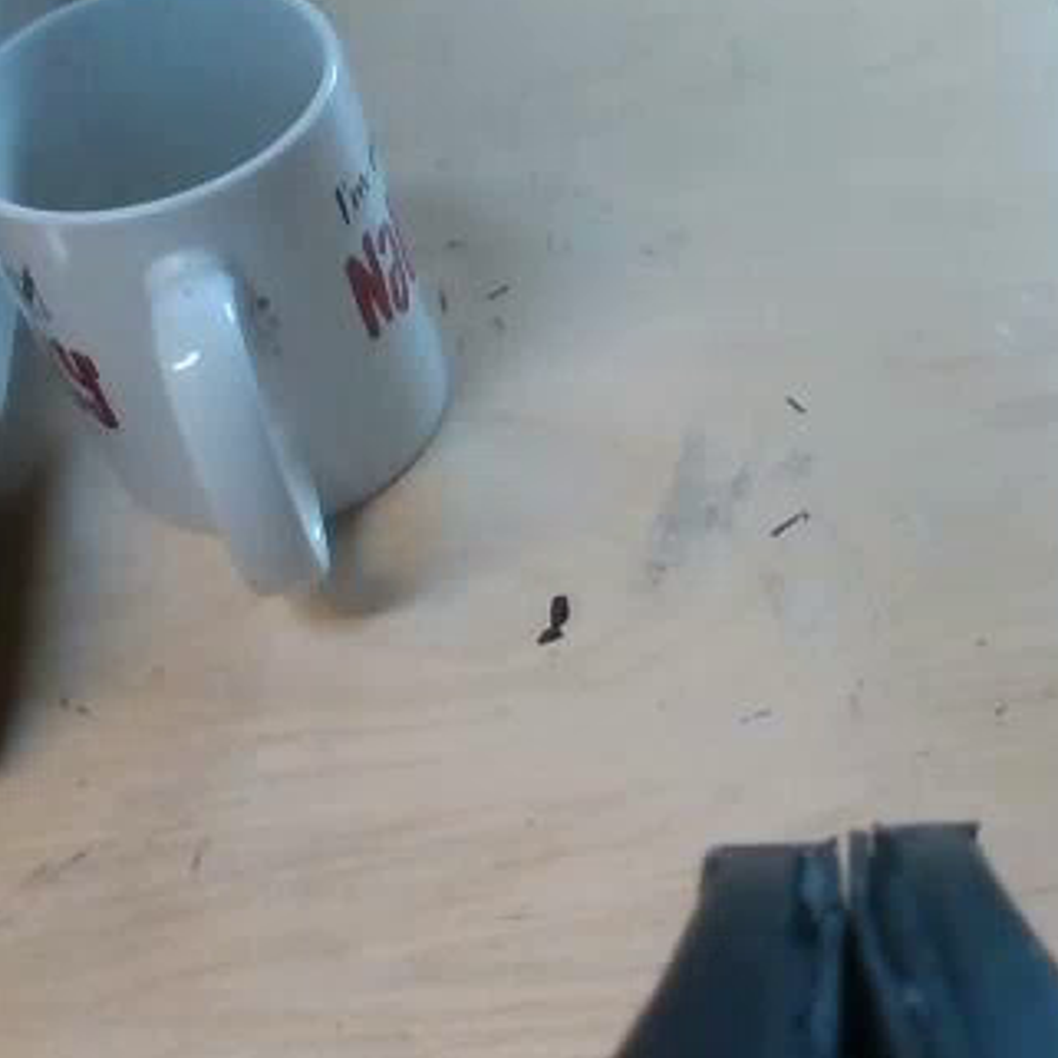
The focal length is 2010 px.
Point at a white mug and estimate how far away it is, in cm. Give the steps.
Pixel: (215, 380)
Edge pixels: (57, 363), (384, 191)
Span in pixels = sqrt((384 - 57)^2 + (363 - 191)^2) = 369 px
Actual span: about 7.6 cm
Depth = focal length * actual span / span in pixels = 2010 * 7.6 / 369 = 41.4 cm
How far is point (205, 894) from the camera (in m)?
0.395
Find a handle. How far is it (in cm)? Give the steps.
Pixel: (245, 463)
Edge pixels: (169, 258), (295, 588)
Span in pixels = sqrt((295 - 169)^2 + (588 - 258)^2) = 353 px
Actual span: about 7.0 cm
Depth = focal length * actual span / span in pixels = 2010 * 7.0 / 353 = 39.9 cm
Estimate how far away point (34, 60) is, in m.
0.432
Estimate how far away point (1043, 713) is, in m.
0.404
